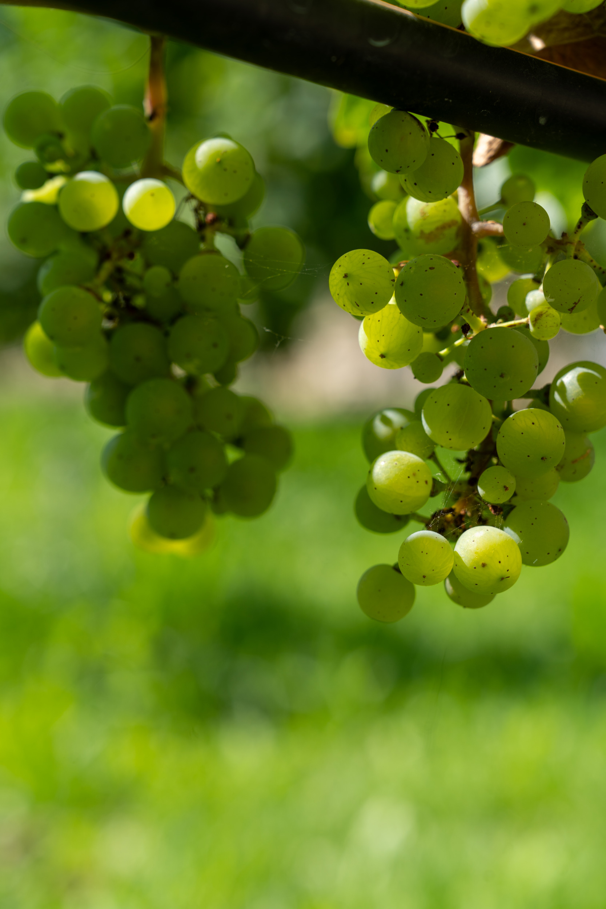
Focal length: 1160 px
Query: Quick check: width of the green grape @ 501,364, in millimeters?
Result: Somewhere near 14 millimeters.
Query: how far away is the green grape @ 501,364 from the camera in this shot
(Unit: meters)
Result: The camera is 0.221 meters from the green grape @ 501,364.
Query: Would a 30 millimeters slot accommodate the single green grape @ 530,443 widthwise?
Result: yes
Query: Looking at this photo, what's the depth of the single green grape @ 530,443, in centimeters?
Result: The single green grape @ 530,443 sits about 22.4 centimeters away.
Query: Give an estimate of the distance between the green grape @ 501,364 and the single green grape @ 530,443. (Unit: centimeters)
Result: Close to 1.7 centimeters.
